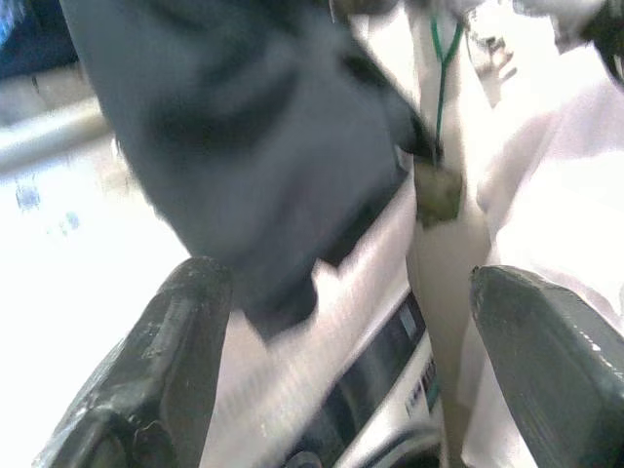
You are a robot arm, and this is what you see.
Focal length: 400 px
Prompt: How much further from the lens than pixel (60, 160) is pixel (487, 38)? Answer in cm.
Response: 18.1

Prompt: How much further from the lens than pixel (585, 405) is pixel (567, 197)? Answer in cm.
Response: 31.7

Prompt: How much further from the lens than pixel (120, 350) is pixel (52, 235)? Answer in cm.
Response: 15.8

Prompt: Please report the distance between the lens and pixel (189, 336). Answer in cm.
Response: 6.6

